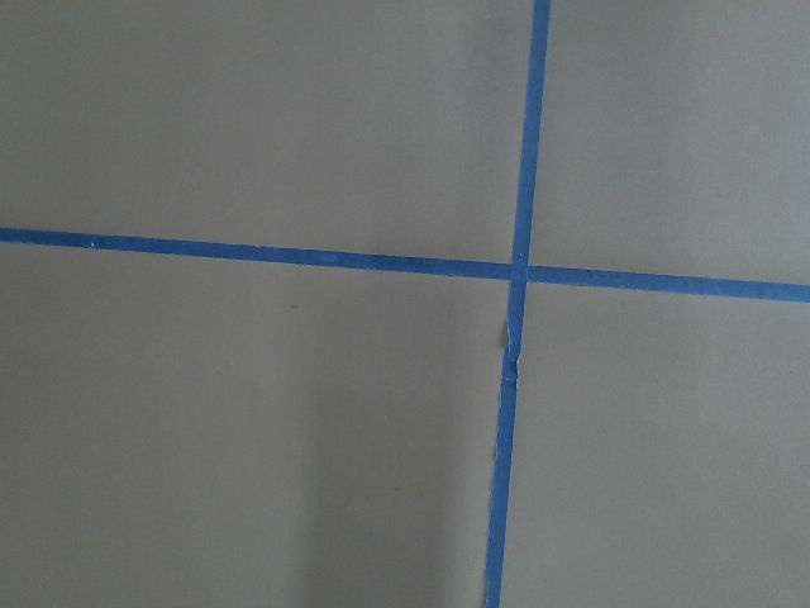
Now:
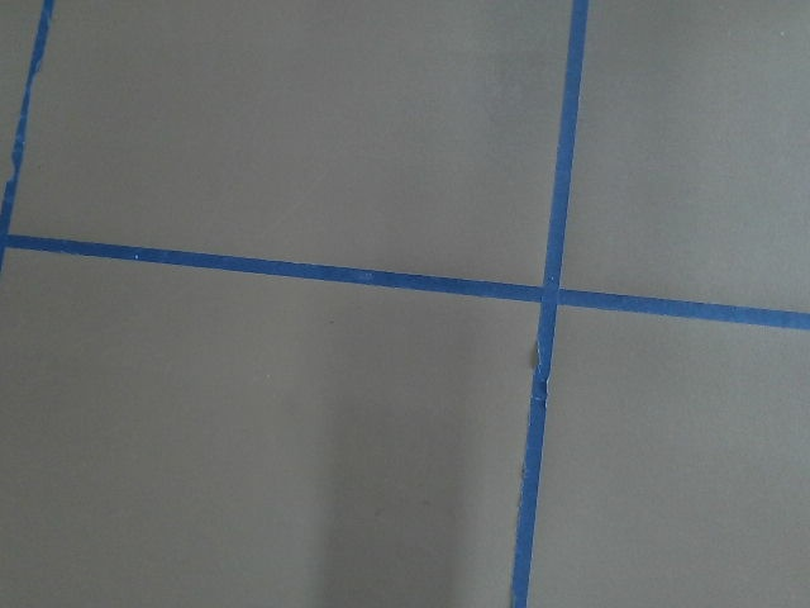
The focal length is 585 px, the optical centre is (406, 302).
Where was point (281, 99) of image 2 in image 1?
[237, 76]
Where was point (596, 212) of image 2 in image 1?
[565, 185]
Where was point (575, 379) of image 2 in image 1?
[546, 358]
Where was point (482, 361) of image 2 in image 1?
[451, 342]
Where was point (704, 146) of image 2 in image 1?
[674, 113]
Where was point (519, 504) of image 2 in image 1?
[491, 488]
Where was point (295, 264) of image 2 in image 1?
[256, 247]
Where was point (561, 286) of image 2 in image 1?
[530, 263]
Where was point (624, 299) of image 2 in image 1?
[595, 274]
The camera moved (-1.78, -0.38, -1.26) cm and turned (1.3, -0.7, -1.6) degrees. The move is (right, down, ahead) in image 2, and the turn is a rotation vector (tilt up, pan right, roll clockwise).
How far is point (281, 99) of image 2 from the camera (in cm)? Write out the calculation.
Same point in image 1: (237, 76)
Lens distortion: small
With the camera's turn undone = (237, 76) rotated by (-1.3, 0.7, 1.6) degrees = (252, 87)
Disparity in x = 252 - 281 = -29 px
Pixels from centre = 252 - 406 = -154 px
Depth = (focal length × move right - pixels from centre × move ahead) / disparity = (585 × (-1.78) - (-154) × (-1.26)) / (-29) = (-1041.3 - 194.04) / (-29) = -1235.34 / (-29) = 42.6 cm
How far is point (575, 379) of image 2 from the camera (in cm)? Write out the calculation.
Same point in image 1: (546, 358)
Lens distortion: small
With the camera's turn undone = (546, 358) rotated by (-1.3, 0.7, 1.6) degrees = (552, 376)
Disparity in x = 552 - 575 = -23 px
Pixels from centre = 552 - 406 = 146 px
Depth = (focal length × move right - pixels from centre × move ahead) / disparity = (585 × (-1.78) - 146 × (-1.26)) / (-23) = (-1041.3 - (-183.96)) / (-23) = -857.34 / (-23) = 37.3 cm
